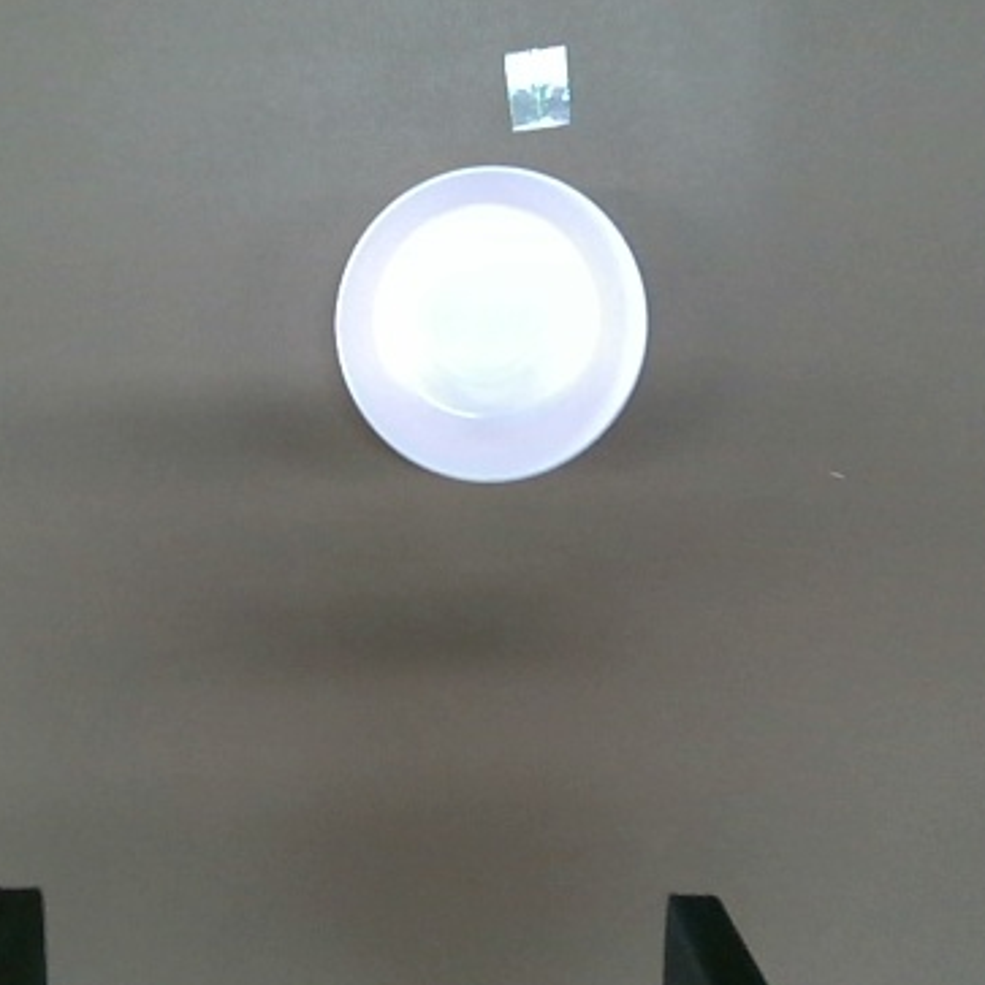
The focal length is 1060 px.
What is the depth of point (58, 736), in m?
0.500
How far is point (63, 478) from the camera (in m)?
0.465
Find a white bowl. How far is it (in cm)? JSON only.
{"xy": [492, 302], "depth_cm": 44.0}
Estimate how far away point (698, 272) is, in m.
0.441
